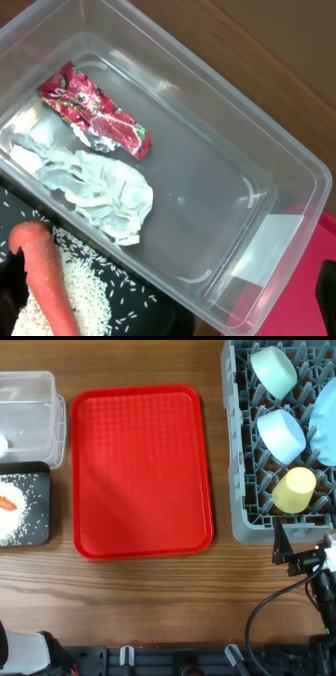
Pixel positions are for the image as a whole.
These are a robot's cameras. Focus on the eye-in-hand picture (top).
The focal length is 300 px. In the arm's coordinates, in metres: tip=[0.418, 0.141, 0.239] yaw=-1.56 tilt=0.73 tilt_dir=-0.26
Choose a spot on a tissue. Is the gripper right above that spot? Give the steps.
Tissue: pixel (92, 182)
Spot straight below the gripper: (123, 255)
Gap right in the image ≈ -0.030 m
Gap up in the image ≈ 0.070 m
Image right, in the arm's axes = (cos(yaw), sin(yaw)) = (cos(-1.56), sin(-1.56)) = (0.011, -1.000)
Image up, in the arm's axes = (-sin(yaw), cos(yaw)) = (1.000, 0.011)
Move = gap right × image right + gap up × image up = -0.030 × (0.011, -1.000) + 0.070 × (1.000, 0.011) = (0.070, 0.031) m
New position = tip + move = (0.418, 0.141) + (0.070, 0.031) = (0.488, 0.172) m
Length of the move = √(0.070² + 0.031²) = 0.077 m
Lined up (within 0.02 m)? 0.077 ≥ 0.02, so no
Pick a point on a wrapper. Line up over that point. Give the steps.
Wrapper: pixel (95, 111)
Spot straight below the gripper: (123, 255)
Gap right in the image ≈ -0.033 m
Gap up in the image ≈ 0.155 m
Image right, in the arm's axes = (cos(yaw), sin(yaw)) = (cos(-1.56), sin(-1.56)) = (0.011, -1.000)
Image up, in the arm's axes = (-sin(yaw), cos(yaw)) = (1.000, 0.011)
Move = gap right × image right + gap up × image up = -0.033 × (0.011, -1.000) + 0.155 × (1.000, 0.011) = (0.155, 0.035) m
New position = tip + move = (0.418, 0.141) + (0.155, 0.035) = (0.573, 0.176) m
Length of the move = √(0.155² + 0.035²) = 0.159 m
Lined up to begin with (within 0.02 m)? 0.159 ≥ 0.02, so no
